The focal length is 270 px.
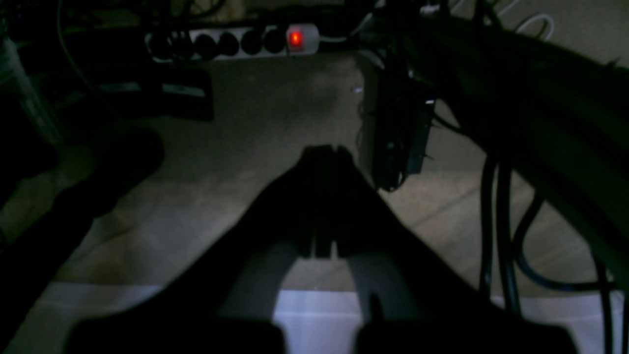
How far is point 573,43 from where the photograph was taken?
653mm

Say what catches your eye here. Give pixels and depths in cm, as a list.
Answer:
- power strip (231, 43): 45.7 cm

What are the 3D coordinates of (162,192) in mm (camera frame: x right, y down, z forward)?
(-516, 41, 872)

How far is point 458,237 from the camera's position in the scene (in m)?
0.981

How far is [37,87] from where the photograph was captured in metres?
0.573

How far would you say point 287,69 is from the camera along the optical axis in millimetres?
639

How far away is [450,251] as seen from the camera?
40.04 inches

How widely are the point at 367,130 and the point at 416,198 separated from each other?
322 mm

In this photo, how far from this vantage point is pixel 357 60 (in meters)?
0.624

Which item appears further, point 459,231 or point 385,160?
point 459,231

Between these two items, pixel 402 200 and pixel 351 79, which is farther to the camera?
pixel 402 200

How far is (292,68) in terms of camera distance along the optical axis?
63.7 centimetres

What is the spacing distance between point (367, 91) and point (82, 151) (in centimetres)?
84.8

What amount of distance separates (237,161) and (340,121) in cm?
32.3

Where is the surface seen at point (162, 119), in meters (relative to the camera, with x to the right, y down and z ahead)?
(-0.429, -0.164, 0.724)

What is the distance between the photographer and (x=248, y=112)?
2.305 feet

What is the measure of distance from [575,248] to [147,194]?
154.7 centimetres
